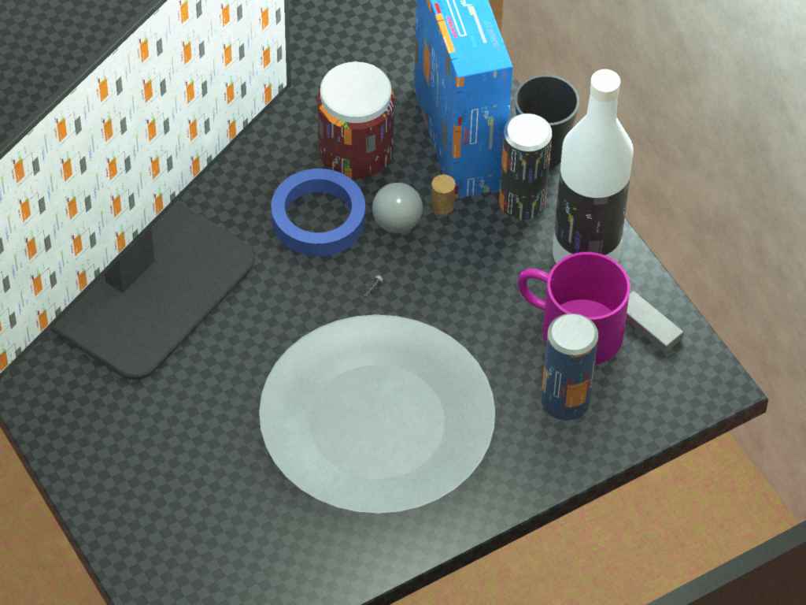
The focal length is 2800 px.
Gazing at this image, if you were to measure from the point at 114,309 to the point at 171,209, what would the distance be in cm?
15.1

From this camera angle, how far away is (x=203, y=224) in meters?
3.15

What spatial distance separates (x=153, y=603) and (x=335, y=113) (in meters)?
0.60

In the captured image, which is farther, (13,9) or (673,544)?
(673,544)

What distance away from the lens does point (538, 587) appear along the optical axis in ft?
12.49

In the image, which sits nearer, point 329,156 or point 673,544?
point 329,156

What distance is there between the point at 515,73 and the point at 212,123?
1128 millimetres

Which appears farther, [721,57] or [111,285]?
[721,57]

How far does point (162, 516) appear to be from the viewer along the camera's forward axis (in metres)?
2.94

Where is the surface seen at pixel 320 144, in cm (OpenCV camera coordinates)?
(-9.4, -18.0, 319.1)

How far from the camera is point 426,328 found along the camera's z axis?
306.1cm

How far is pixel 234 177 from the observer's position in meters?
3.21

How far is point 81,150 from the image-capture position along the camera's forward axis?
282.1 cm

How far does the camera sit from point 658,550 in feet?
12.61

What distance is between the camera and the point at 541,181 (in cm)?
312.3

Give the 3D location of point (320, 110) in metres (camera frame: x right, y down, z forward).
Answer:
(-0.092, -0.215, 3.140)

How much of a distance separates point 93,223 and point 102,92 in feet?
0.60
